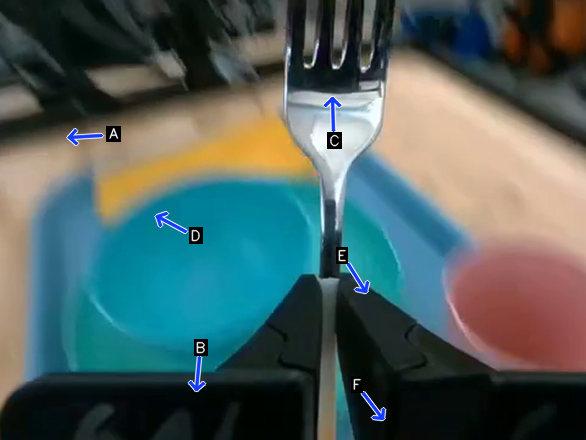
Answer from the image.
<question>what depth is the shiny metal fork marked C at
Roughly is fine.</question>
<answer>roughly 10 cm</answer>
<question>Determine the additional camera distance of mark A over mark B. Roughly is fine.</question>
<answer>roughly 53 cm</answer>
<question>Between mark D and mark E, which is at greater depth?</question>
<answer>mark D</answer>
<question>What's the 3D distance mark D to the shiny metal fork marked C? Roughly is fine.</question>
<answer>roughly 24 cm</answer>
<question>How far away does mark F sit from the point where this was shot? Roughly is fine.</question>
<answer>roughly 6 cm</answer>
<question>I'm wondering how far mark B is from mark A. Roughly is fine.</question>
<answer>roughly 63 cm</answer>
